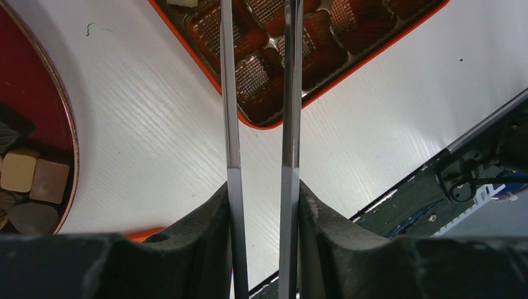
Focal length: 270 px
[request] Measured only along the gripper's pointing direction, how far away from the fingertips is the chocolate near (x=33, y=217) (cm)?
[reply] 1.4 centimetres
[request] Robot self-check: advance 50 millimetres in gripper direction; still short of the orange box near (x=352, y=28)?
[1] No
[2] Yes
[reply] 2
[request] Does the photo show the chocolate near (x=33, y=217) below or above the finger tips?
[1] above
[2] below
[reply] 2
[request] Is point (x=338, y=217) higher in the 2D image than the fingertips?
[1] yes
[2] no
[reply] 2
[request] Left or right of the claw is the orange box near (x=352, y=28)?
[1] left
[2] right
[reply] 2
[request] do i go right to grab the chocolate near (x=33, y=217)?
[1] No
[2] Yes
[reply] 1
